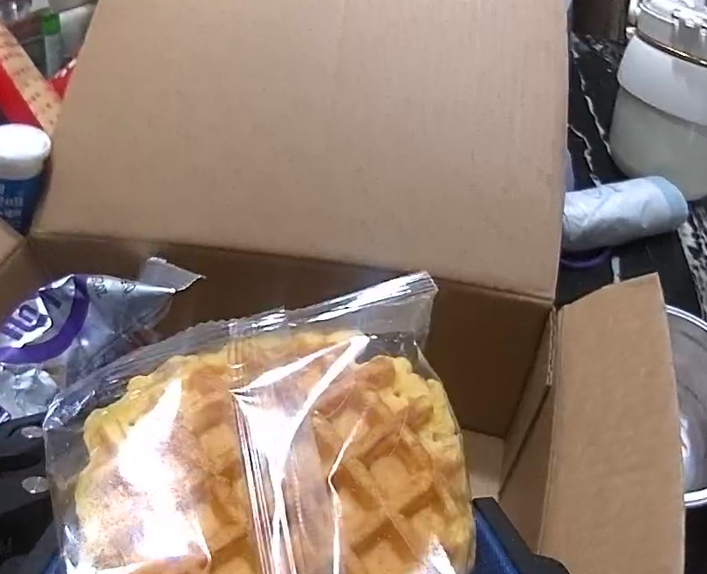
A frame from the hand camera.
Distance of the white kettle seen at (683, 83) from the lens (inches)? ~11.9 in
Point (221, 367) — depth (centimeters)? ~10.7 cm
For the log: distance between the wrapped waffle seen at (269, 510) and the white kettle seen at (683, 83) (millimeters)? ~375 mm
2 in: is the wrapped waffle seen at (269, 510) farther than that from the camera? yes
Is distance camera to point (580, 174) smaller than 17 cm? no
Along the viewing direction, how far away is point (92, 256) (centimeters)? ~22.2 cm
